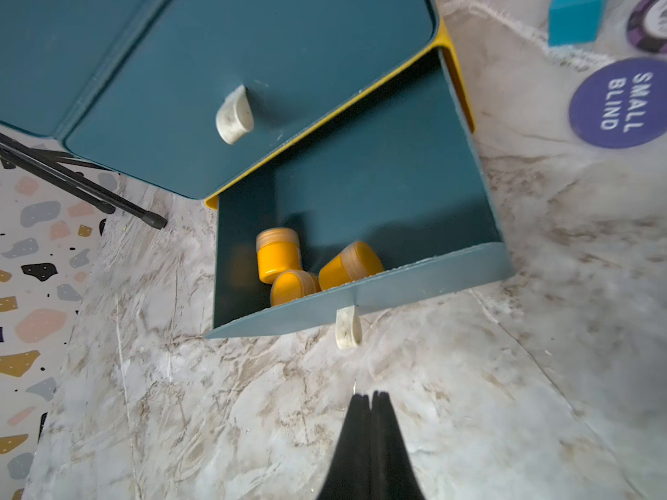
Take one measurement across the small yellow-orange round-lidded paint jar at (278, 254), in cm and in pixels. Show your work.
Actual size ≈ 3.2 cm
Opposite edges: (257, 257), (299, 253)
Size in the image = √((299 − 257)² + (257 − 253)²) = 42 px
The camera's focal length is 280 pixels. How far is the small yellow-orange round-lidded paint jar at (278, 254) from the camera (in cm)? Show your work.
Distance from the camera = focal length × actual size / size in the image = 280 × 3.2 / 42 = 21.3 cm
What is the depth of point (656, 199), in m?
0.133
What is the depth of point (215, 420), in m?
0.255
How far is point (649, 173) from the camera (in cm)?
13.7
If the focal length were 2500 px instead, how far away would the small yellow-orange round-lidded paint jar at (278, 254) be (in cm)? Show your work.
Distance from the camera = focal length × actual size / size in the image = 2500 × 3.2 / 42 = 190.5 cm
